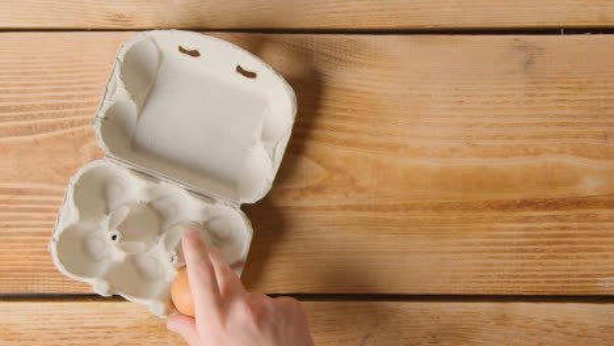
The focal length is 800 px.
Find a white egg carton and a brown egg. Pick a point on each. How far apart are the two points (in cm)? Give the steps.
White egg carton: at (173, 164), depth ≈ 64.1 cm
Brown egg: at (183, 294), depth ≈ 60.6 cm
Offset in the image plane ≈ 10.0 cm
Depth offset = 64.1 - 60.6 = 3.5 cm
Straight-line distance = √(offset in the image plane² + depth offset²) = √(10.0² + 3.5²) = 10.6 cm
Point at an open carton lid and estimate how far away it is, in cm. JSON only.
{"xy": [197, 114], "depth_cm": 64.7}
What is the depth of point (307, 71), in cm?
67.2
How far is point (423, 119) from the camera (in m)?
0.674
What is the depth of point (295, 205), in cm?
66.7
